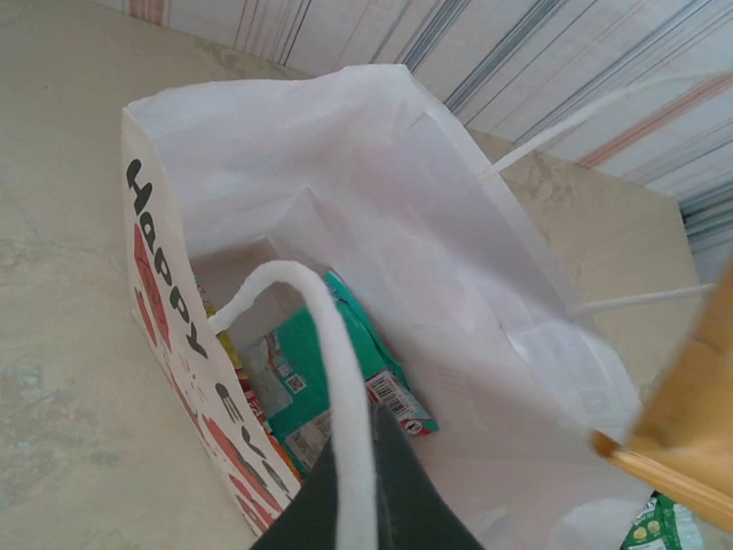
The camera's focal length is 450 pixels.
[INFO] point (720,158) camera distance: 677 millimetres.
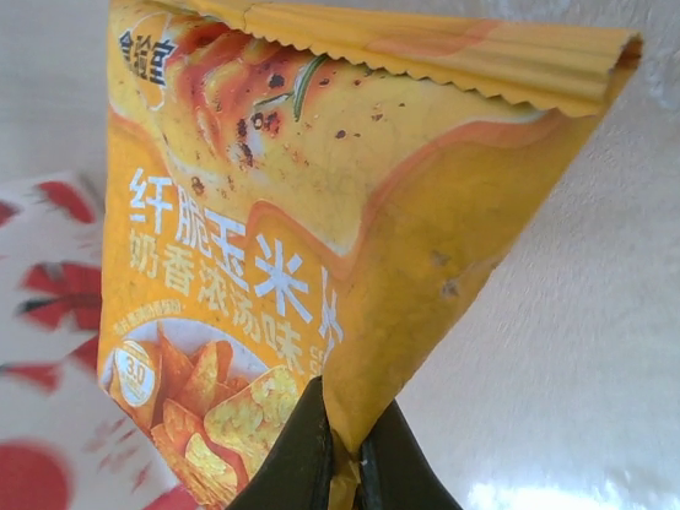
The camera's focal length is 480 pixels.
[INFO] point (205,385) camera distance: 125 millimetres.
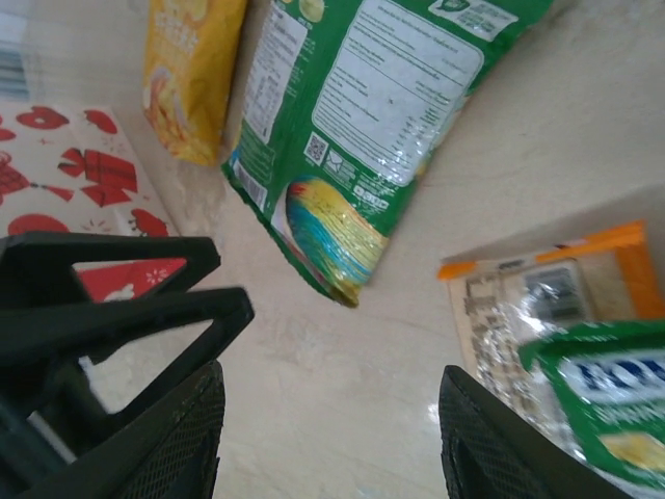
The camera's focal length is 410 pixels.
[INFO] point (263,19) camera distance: 247 millimetres.
